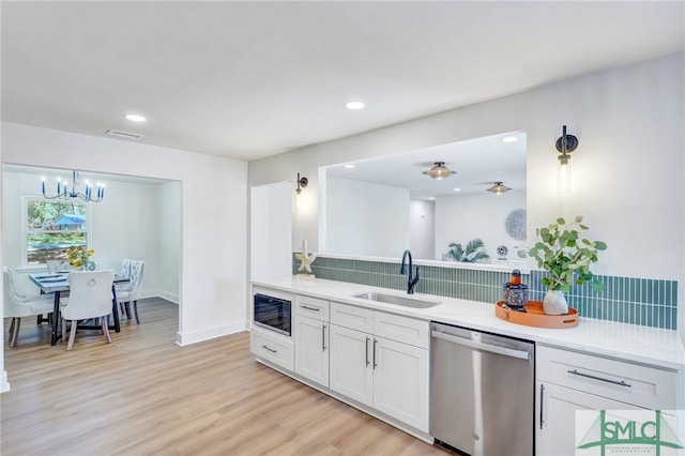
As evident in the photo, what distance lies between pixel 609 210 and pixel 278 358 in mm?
2921

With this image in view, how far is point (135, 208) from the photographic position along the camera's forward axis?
695 cm

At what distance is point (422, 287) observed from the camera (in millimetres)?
3006

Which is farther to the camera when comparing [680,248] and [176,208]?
[176,208]

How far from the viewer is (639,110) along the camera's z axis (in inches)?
78.0

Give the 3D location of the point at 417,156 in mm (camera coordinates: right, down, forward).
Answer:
(979, -924, 4453)

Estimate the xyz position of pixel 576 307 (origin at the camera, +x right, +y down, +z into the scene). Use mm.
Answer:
(1487, 507, 2182)

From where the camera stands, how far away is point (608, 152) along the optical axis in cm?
208

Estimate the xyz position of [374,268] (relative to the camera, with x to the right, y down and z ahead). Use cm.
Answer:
(31, 39, 337)

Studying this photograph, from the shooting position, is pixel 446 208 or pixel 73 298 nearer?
pixel 73 298

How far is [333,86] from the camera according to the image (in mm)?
2324

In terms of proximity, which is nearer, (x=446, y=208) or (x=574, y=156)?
(x=574, y=156)

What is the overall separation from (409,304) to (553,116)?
5.69ft

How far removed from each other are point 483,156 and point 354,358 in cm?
308

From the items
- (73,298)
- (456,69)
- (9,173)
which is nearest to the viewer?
(456,69)

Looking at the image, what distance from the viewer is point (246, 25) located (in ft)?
5.32

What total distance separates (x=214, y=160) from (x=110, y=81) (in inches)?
91.7

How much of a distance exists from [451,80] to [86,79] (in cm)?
237

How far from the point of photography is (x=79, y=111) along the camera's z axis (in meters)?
2.82

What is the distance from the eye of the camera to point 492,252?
845 centimetres

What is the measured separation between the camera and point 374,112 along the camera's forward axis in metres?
2.83

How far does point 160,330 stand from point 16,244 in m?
3.19

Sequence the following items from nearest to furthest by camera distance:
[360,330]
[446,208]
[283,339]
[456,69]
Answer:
[456,69] → [360,330] → [283,339] → [446,208]
